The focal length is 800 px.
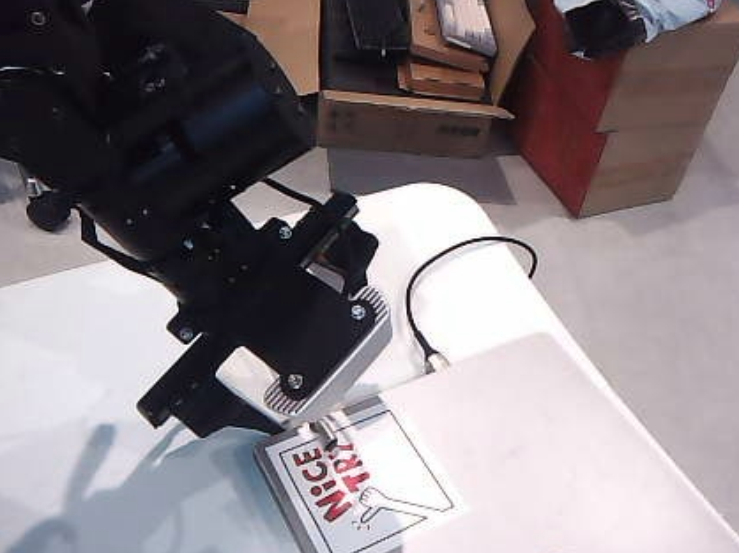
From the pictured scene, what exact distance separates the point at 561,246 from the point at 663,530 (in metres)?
1.313

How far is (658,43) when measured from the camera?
1.520m

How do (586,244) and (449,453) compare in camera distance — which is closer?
(449,453)

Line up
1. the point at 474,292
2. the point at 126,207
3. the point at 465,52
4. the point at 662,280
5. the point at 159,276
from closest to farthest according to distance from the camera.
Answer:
the point at 126,207
the point at 159,276
the point at 474,292
the point at 662,280
the point at 465,52

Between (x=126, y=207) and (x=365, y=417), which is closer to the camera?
(x=126, y=207)

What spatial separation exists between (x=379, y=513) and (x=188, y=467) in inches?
4.68

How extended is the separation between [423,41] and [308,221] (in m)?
1.523

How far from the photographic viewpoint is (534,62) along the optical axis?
1.830 metres

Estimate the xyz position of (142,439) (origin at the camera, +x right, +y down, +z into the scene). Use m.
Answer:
(-0.138, 0.099, 0.495)

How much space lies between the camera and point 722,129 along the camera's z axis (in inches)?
85.42

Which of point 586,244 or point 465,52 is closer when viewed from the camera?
point 586,244

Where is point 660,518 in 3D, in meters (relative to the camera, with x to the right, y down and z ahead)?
(0.174, 0.145, 0.471)

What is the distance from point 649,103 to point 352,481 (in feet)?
4.542

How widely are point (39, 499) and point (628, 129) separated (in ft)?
4.845

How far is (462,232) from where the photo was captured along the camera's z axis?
671mm

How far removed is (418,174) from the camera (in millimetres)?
1879

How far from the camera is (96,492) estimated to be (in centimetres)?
46.7

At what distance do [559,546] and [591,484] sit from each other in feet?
0.162

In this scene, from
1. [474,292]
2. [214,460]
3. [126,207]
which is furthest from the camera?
[474,292]

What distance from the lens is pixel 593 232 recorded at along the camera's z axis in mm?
1785

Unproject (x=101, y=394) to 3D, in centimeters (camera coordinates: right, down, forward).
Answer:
(-16.9, 7.5, 51.6)

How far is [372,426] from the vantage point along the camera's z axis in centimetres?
49.9

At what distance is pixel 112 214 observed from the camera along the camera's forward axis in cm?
37.6
